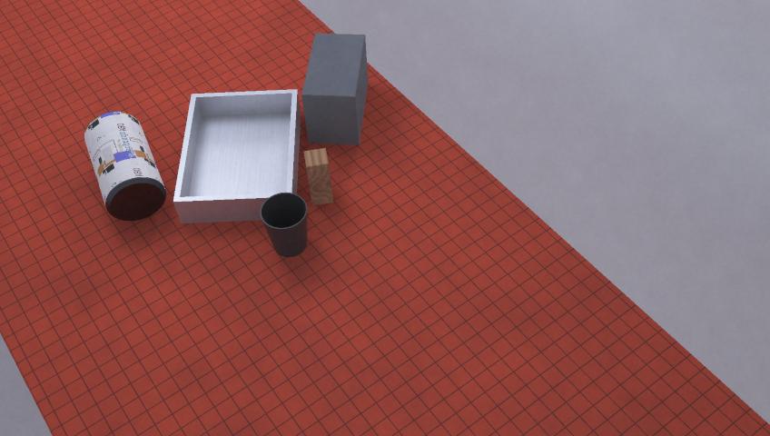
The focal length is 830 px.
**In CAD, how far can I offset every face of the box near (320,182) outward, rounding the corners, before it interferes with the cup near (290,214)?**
3.2 centimeters

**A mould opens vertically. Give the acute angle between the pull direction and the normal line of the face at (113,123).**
8°

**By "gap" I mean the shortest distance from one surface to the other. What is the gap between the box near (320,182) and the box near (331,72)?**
6.8 centimeters

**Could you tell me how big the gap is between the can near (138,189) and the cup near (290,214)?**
12.6 centimeters

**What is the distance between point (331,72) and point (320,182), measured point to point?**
14.0 centimeters

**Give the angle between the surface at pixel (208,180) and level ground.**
0°

